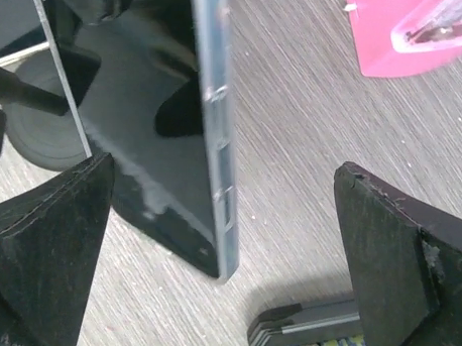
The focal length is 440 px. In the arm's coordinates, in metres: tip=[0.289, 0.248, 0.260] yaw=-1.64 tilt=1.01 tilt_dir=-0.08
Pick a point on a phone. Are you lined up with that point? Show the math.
Phone: at (154, 105)
Going straight down, the gripper lands at: (221, 166)
Offset right in the image ≈ -0.021 m
Offset up in the image ≈ 0.019 m
Image right, in the arm's axes = (cos(yaw), sin(yaw)) = (cos(-1.64), sin(-1.64)) = (-0.069, -0.998)
Image up, in the arm's axes = (-sin(yaw), cos(yaw)) = (0.998, -0.069)
Move = offset right * image right + offset up * image up = -0.021 * (-0.069, -0.998) + 0.019 * (0.998, -0.069) = (0.020, 0.020) m
New position = tip + move = (0.289, 0.248) + (0.020, 0.020) = (0.309, 0.268) m
Distance to move = sqrt(0.020^2 + 0.020^2) = 0.028 m
Lined up (within 0.02 m)? 0.028 >= 0.02, so no
